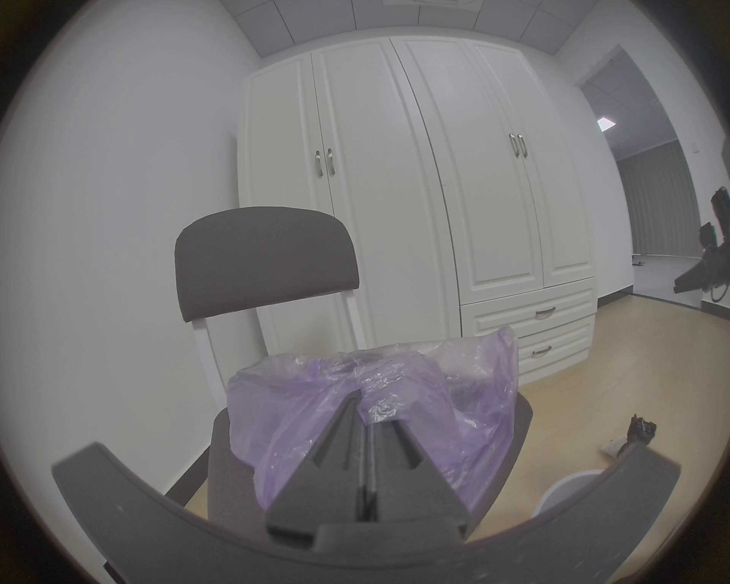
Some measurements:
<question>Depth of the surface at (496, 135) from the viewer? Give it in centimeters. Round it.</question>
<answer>57 centimeters</answer>
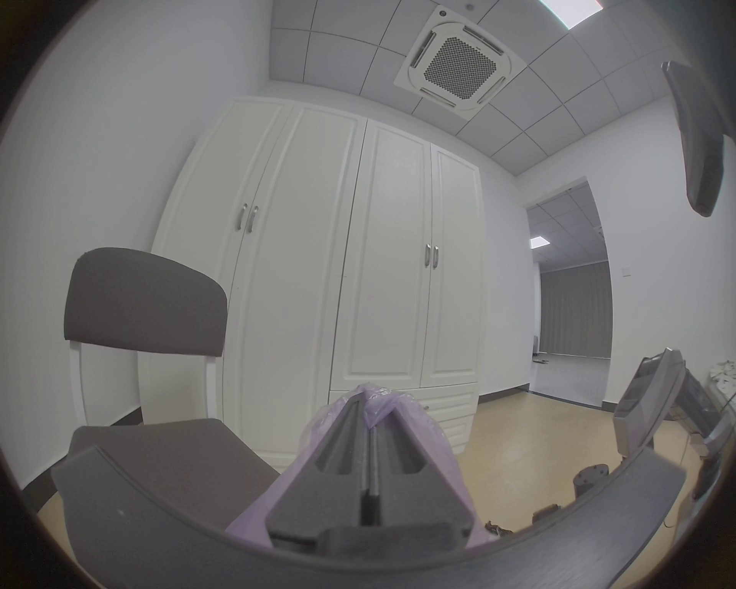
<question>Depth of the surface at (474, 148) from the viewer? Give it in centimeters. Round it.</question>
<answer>198 centimeters</answer>
